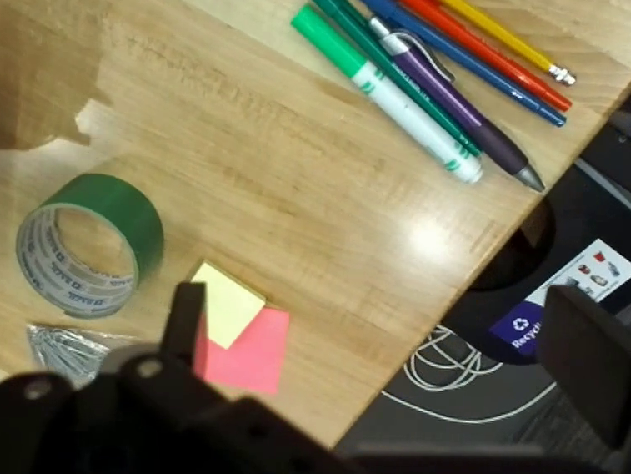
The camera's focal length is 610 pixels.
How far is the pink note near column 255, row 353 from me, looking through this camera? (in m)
Approximately 0.444 metres
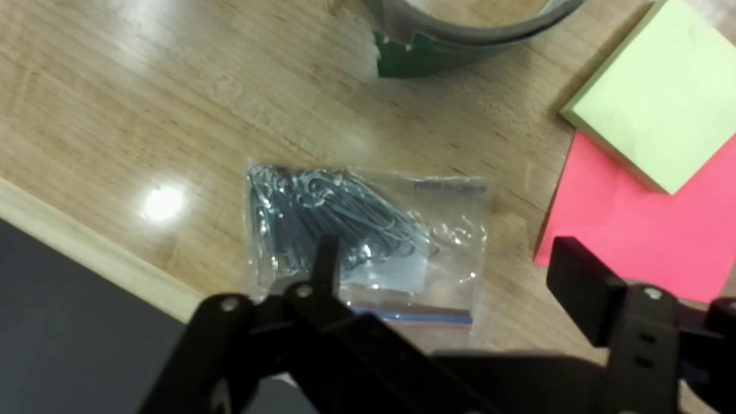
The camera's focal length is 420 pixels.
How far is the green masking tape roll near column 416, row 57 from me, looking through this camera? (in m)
Approximately 0.136 metres
